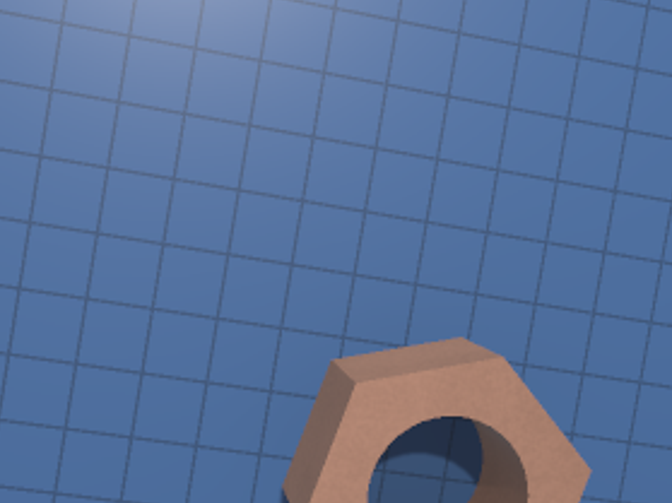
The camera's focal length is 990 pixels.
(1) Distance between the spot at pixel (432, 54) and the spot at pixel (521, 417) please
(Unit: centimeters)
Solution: 6 cm
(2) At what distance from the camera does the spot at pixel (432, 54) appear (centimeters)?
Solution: 16 cm
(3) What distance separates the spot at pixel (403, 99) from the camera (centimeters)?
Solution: 16 cm
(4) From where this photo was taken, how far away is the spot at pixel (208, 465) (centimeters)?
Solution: 16 cm
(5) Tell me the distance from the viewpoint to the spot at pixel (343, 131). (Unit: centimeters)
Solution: 16 cm
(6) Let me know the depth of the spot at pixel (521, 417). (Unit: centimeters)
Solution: 15 cm
